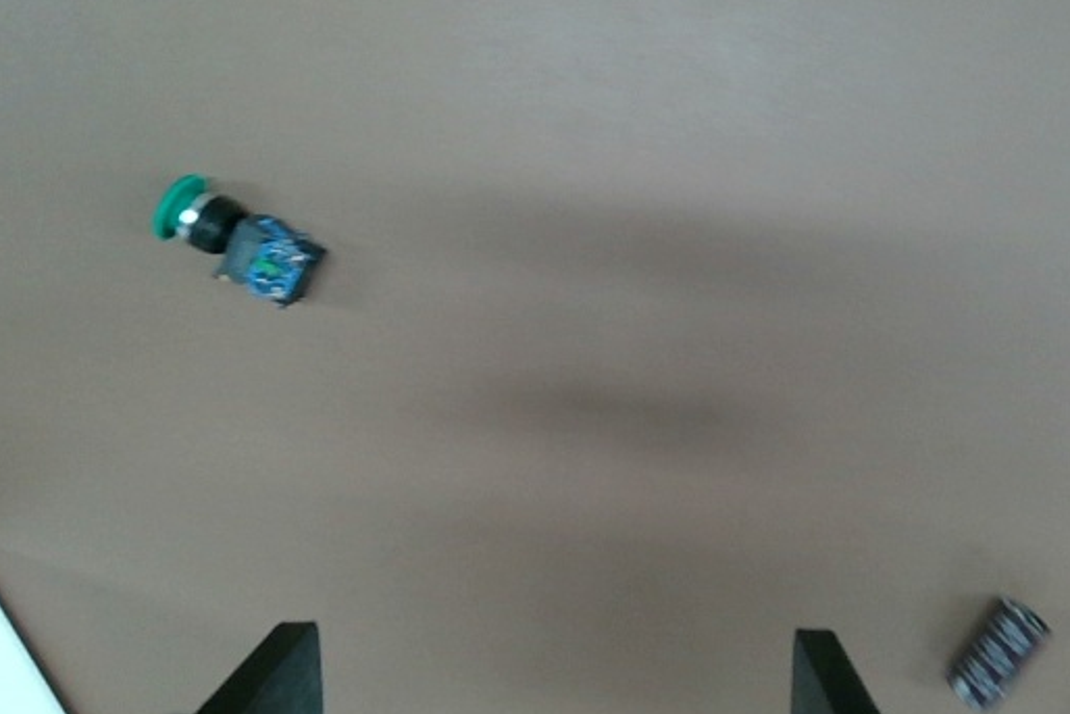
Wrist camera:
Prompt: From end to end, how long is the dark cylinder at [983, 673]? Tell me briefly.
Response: That's around 6.5 cm.

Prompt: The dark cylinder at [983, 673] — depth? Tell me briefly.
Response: Somewhere near 46.2 cm.

